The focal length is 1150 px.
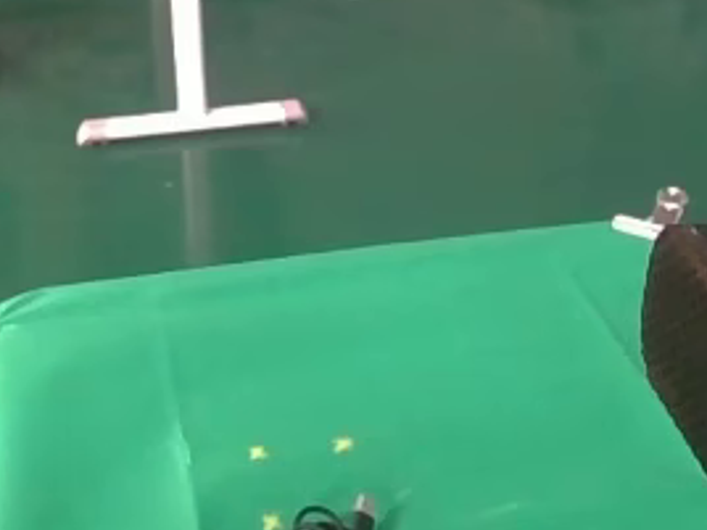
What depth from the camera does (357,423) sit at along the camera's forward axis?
34.56 inches

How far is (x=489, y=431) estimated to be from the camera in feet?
2.884

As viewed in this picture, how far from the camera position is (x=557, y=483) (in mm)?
841

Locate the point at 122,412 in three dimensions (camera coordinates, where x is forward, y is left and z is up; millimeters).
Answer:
(869, 177, -112)

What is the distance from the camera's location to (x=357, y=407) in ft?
2.926

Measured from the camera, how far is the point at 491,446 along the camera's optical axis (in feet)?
2.840

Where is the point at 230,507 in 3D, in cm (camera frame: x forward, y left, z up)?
(80.3, 8.7, -16.8)

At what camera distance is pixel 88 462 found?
82.7 centimetres

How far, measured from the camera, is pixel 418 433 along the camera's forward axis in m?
0.871

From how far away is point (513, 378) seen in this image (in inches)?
36.53

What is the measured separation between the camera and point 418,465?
2.772ft
